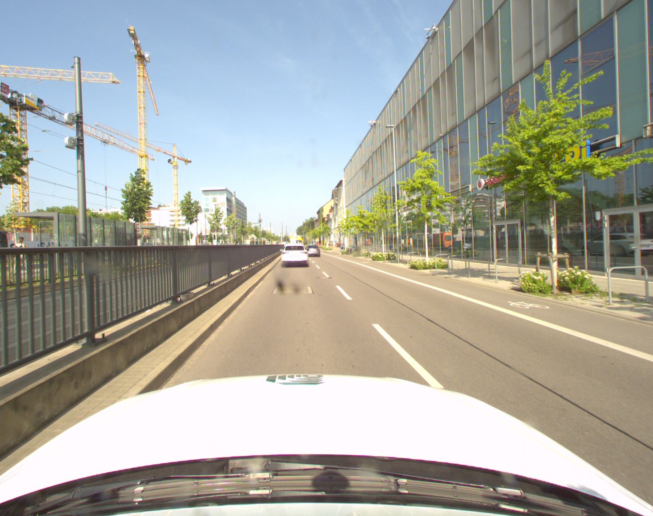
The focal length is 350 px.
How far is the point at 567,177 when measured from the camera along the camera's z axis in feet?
33.5

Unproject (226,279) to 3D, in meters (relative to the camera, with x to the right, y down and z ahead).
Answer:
(-2.84, 0.60, 9.57)

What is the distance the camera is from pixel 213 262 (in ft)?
29.0

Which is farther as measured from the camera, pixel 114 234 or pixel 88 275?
pixel 114 234

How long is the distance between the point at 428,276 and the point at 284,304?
926cm

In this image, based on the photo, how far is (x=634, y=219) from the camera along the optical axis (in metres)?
12.7

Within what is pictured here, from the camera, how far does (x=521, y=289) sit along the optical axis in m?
11.7

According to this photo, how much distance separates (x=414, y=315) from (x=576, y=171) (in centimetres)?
709

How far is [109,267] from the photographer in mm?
3773

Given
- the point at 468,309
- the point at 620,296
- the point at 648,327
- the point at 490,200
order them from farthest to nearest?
1. the point at 490,200
2. the point at 620,296
3. the point at 468,309
4. the point at 648,327

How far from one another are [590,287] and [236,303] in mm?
9894

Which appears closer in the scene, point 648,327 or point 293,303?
point 648,327

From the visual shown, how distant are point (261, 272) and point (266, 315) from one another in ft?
30.6

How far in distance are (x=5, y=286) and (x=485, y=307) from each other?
8.64m

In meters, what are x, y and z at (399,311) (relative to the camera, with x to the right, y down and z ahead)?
(1.57, 1.16, 7.95)

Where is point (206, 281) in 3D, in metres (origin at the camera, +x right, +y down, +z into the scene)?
(-2.88, 0.56, 8.06)

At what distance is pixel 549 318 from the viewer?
24.7ft

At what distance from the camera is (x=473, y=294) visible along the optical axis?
35.2ft

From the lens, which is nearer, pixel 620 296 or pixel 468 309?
pixel 468 309

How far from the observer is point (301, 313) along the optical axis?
24.9 feet

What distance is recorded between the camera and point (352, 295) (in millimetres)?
10335

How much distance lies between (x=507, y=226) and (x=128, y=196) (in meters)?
20.7

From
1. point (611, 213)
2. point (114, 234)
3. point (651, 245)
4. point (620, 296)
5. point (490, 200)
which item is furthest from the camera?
point (651, 245)
